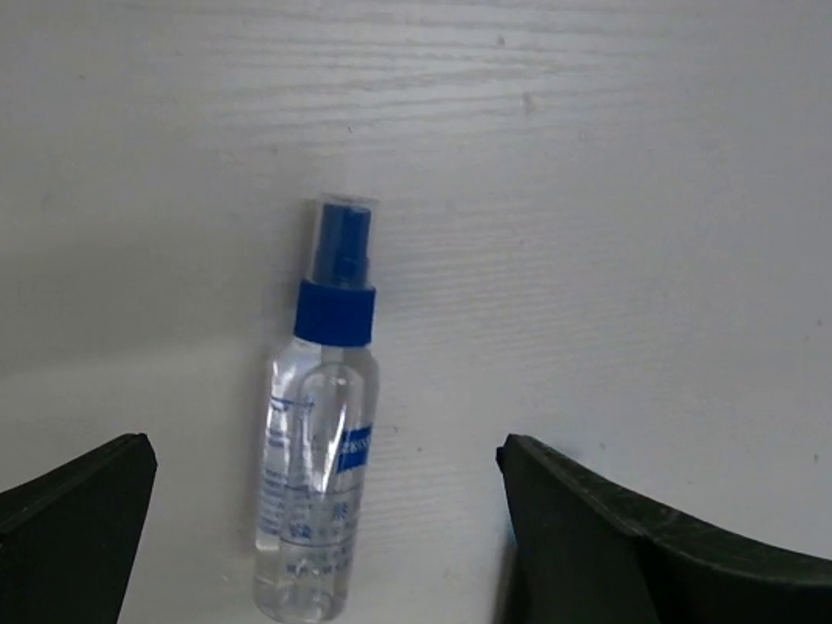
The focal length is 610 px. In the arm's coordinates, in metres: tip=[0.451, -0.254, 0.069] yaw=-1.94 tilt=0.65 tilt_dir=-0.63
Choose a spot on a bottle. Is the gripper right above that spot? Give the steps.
Bottle: at (320, 464)
Spot straight below the gripper: (312, 415)
Offset right in the picture ≈ 0.003 m
Offset up in the picture ≈ -0.015 m
Picture right, in the arm's axes = (cos(yaw), sin(yaw)) = (cos(-1.94), sin(-1.94)) = (-0.361, -0.933)
Picture up, in the arm's axes = (-sin(yaw), cos(yaw)) = (0.933, -0.361)
Move = offset right × picture right + offset up × picture up = 0.003 × (-0.361, -0.933) + (-0.015) × (0.933, -0.361) = (-0.015, 0.003) m
Target = tip + move = (0.451, -0.254) + (-0.015, 0.003) = (0.436, -0.251) m
Distance to move = √((-0.015)² + 0.003²) = 0.015 m
Lined up (within 0.02 m)? 0.015 < 0.02, so yes
